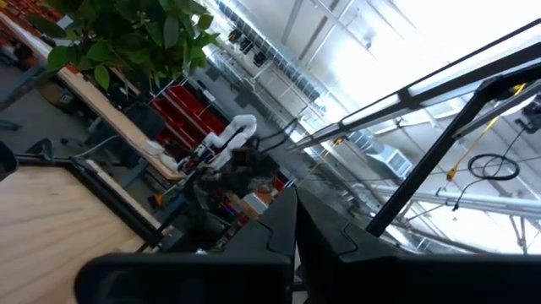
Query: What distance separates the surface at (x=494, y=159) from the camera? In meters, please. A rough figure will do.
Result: About 2.3 meters
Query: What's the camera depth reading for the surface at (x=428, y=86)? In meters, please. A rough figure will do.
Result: About 1.8 meters
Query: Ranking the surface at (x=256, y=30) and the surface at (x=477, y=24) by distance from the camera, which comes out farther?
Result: The surface at (x=256, y=30)
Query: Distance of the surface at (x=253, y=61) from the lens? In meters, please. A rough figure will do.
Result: About 4.5 meters
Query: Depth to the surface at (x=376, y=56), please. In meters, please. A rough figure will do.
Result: About 3.1 meters
